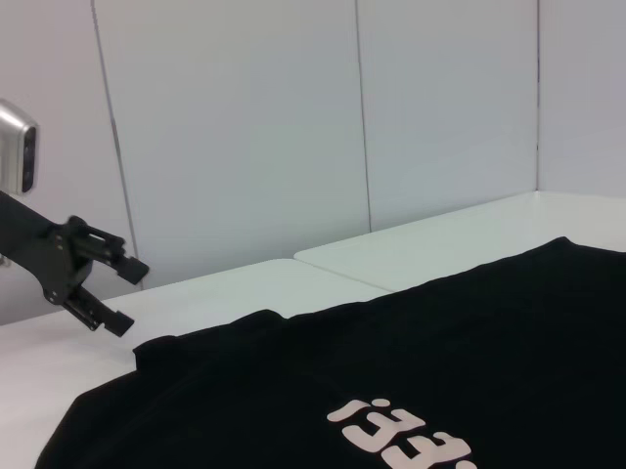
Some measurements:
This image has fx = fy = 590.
How much greater is the camera distance to the panelled wall at (x=294, y=117) than to the spot at pixel (x=80, y=391)? Reply in plain English.
Answer:
My estimate is 40.4 cm.
How much distance separates the camera from the spot at pixel (x=369, y=271)? Reply in plain English.
Answer:
I'd estimate 78.1 cm.
Let me know whether the spot at pixel (x=198, y=440) is farther from the camera than 80 cm. True or false?
Answer:
False
Distance between the spot at pixel (x=515, y=411) and the panelled wall at (x=294, y=117) please
Reply in plain English.
Answer:
That's roughly 61.1 cm.
